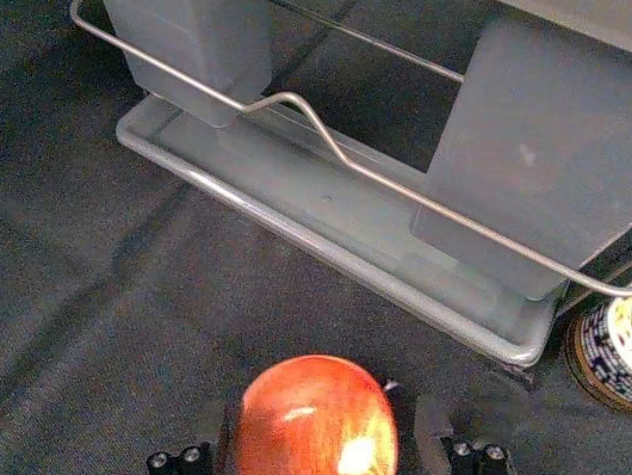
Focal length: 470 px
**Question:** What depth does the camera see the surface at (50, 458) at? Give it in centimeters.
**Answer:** 18.9cm

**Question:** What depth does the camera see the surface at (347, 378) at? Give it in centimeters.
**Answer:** 18.7cm

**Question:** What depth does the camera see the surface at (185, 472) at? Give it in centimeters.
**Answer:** 12.6cm

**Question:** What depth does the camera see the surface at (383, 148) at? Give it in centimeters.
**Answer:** 27.5cm

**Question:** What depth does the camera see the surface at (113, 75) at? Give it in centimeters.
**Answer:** 29.1cm

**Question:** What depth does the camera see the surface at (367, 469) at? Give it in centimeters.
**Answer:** 17.6cm

